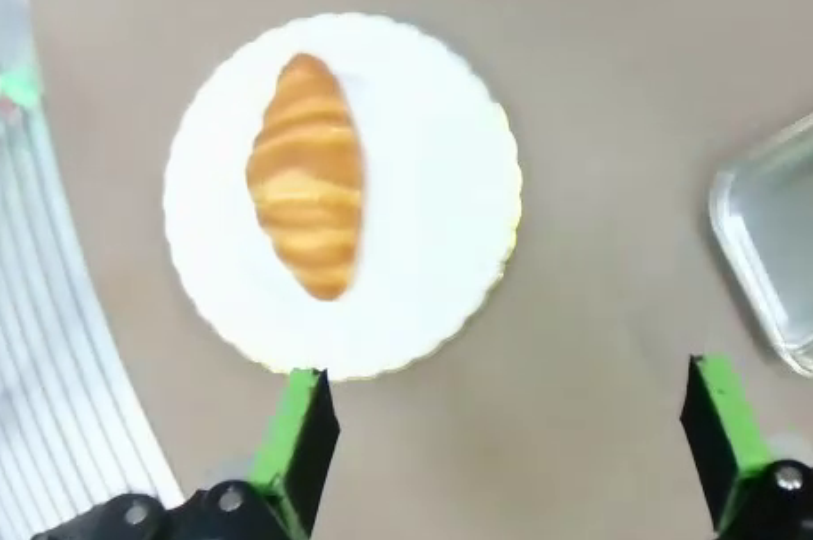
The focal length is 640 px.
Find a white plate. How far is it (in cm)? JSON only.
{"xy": [436, 142], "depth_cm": 38.0}
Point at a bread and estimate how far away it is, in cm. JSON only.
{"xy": [303, 169], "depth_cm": 34.4}
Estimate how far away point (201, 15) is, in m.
0.412
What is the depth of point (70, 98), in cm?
41.6
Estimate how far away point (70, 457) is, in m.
0.533
